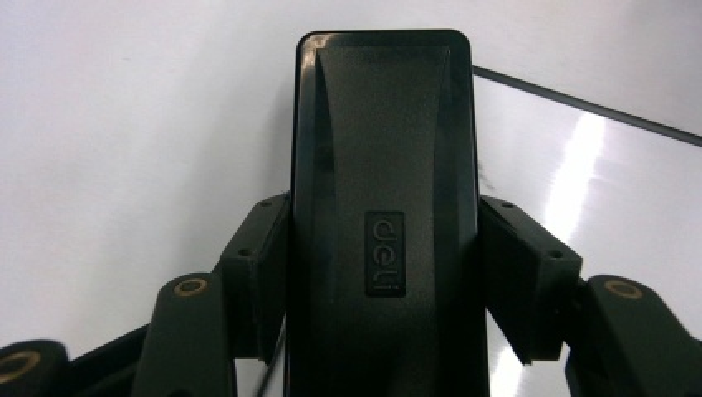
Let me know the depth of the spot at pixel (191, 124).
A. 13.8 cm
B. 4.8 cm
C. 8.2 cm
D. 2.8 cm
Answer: A
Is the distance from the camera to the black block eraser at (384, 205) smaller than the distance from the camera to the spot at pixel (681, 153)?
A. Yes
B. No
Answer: A
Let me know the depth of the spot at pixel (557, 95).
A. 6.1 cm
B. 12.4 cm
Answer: B
